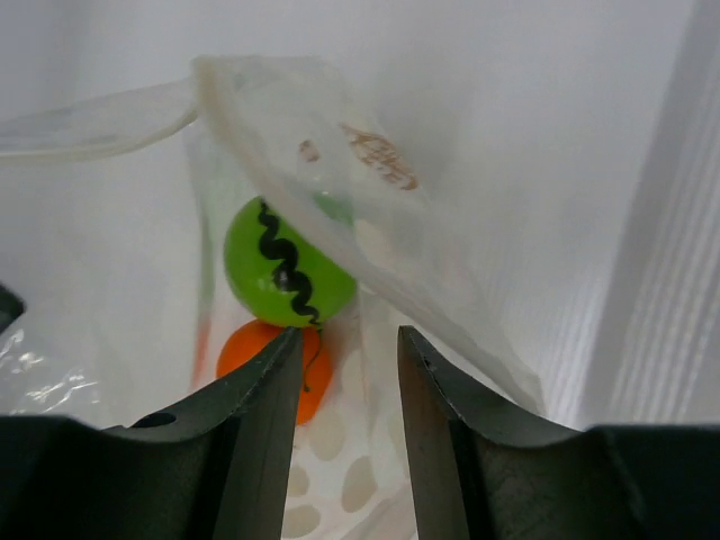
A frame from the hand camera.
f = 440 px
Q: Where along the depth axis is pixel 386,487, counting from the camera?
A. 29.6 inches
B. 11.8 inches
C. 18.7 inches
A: B
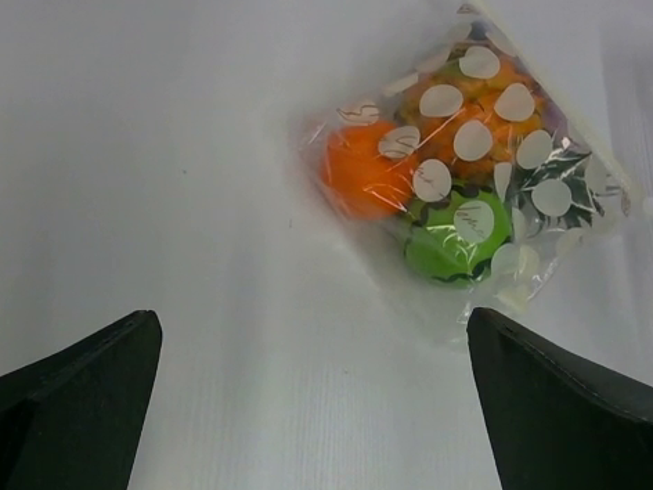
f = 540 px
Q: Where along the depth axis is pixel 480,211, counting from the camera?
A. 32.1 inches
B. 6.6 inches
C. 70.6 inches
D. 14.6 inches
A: D
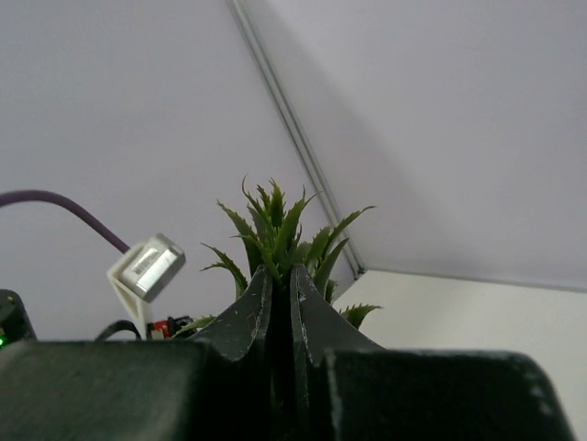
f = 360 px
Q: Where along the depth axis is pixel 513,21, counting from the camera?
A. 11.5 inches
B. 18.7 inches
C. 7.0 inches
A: B
